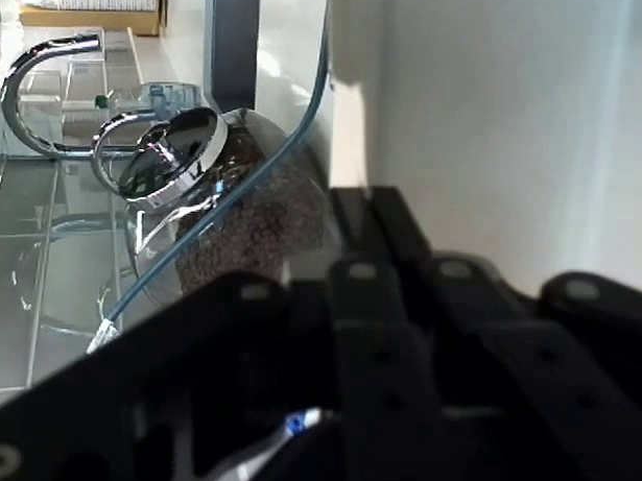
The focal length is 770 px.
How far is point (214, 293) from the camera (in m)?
0.119
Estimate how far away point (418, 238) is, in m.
0.140
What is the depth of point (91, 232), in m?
1.243
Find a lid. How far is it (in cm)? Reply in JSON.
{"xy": [181, 146], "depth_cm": 76.7}
